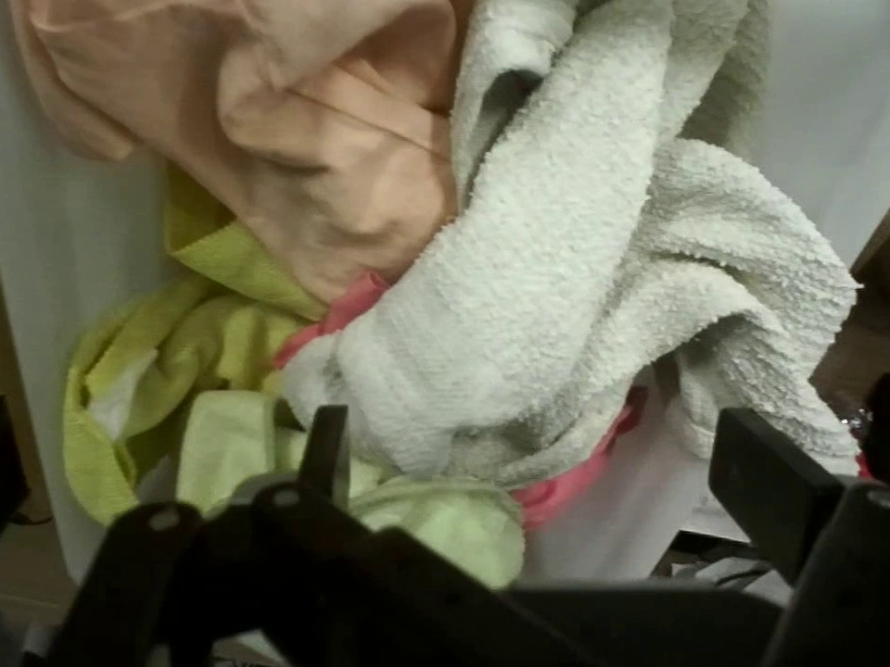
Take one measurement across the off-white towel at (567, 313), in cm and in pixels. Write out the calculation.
Physical size ≈ 13.1 cm
Opposite edges: (549, 71), (578, 460)
Size in pixels = √((578 − 549)² + (460 − 71)²) = 390 px
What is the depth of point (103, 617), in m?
0.09
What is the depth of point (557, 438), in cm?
24.2
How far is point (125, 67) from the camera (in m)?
0.20
